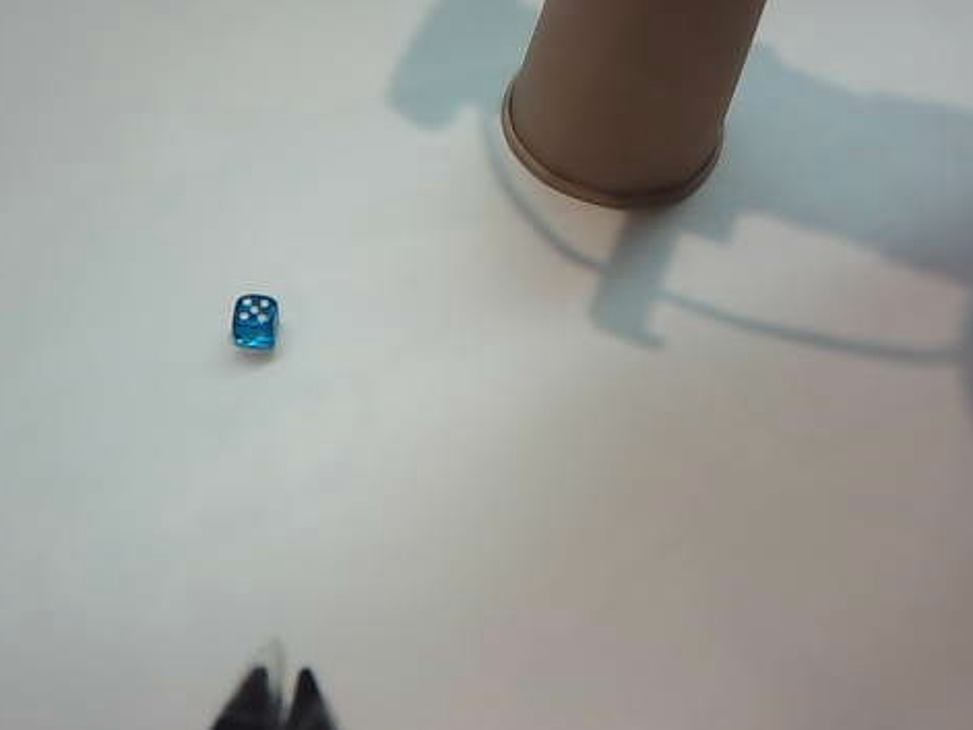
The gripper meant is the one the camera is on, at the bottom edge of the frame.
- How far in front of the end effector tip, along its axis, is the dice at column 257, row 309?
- Counting only the direction the gripper points, the dice at column 257, row 309 is ahead of the jaw tips by 0.165m.
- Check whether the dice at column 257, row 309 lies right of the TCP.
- no
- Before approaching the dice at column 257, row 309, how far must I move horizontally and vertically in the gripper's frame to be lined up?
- To line the gripper up with the dice at column 257, row 309 in its own frame, it should move 0.023m to the left and 0.041m down.
